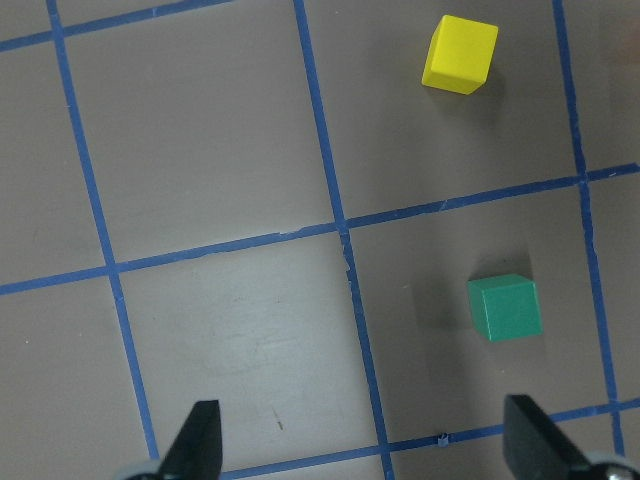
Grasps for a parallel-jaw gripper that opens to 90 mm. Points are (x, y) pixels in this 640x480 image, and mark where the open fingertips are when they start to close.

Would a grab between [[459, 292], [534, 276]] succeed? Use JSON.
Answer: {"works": true}

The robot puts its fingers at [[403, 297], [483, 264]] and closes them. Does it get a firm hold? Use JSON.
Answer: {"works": false, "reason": "slips"}

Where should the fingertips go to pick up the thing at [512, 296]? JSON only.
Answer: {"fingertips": [[460, 312], [539, 295]]}

